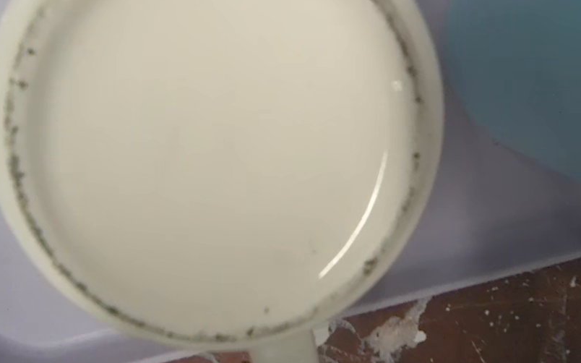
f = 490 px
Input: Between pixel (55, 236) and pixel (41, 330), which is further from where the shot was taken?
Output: pixel (41, 330)
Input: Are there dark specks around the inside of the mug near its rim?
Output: Yes, there are.
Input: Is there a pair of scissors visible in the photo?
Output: No, there is not.
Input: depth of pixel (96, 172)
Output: ~0.084 m
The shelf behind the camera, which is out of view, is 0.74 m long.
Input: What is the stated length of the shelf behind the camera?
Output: The stated length of the shelf is 0.74 m.
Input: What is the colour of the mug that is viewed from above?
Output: The mug is cream or off-white.
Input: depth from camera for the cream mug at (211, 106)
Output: ~0.083 m
